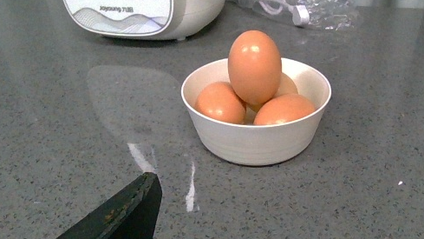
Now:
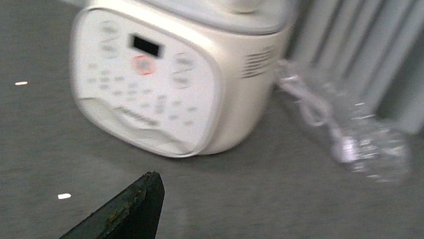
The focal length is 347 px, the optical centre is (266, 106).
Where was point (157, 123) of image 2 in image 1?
[132, 8]
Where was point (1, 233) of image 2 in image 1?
[39, 93]
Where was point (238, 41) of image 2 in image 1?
out of view
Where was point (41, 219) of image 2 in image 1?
[65, 85]
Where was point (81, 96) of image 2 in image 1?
[74, 10]
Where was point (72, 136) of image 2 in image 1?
[77, 51]
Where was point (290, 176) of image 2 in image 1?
hidden
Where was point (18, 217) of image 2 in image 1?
[49, 87]
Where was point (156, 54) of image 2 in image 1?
out of view
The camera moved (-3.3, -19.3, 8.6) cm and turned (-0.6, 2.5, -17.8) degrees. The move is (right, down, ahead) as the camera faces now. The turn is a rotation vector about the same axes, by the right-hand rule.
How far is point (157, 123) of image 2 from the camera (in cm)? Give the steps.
In image 1: (132, 8)
Lens distortion: small
Corrected for the turn = (132, 8) rotated by (0.6, -2.5, 17.8) degrees = (152, -37)
Disparity in y = -37 - 123 = -160 px
Pixels from centre = -37 - 106 = -143 px
Depth = (focal length × move down - pixels from centre × move ahead) / disparity = (347 × (-19.3) - (-143) × 8.6) / (-160) = (-6697.1 - (-1229.8)) / (-160) = -5467.3 / (-160) = 34.2 cm
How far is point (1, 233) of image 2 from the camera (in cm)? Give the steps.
In image 1: (39, 93)
Lens distortion: small
Corrected for the turn = (39, 93) rotated by (0.6, -2.5, 17.8) degrees = (33, 16)
Disparity in y = 16 - 233 = -217 px
Pixels from centre = 16 - 106 = -90 px
Depth = (focal length × move down - pixels from centre × move ahead) / disparity = (347 × (-19.3) - (-90) × 8.6) / (-217) = (-6697.1 - (-774)) / (-217) = -5923.1 / (-217) = 27.3 cm
